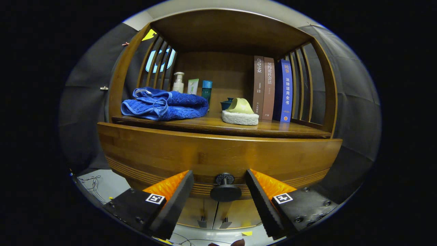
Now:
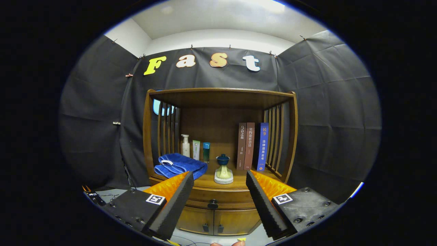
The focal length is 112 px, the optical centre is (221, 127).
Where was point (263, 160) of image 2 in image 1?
[288, 105]
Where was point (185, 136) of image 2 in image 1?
[179, 73]
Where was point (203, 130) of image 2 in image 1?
[203, 73]
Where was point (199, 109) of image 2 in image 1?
[201, 52]
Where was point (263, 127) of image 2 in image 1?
[285, 64]
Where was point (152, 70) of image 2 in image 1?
[150, 35]
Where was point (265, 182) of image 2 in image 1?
on the gripper
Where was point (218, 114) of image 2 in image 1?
[224, 57]
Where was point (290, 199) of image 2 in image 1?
on the gripper
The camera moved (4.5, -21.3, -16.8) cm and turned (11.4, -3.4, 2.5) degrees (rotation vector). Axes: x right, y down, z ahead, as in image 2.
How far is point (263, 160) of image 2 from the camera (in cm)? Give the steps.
Match in image 1: (288, 105)
Lens distortion: too large to triangulate
Depth: about 49.3 cm
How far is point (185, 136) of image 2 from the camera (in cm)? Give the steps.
Match in image 1: (179, 73)
Lens distortion: too large to triangulate
Depth: about 59.0 cm
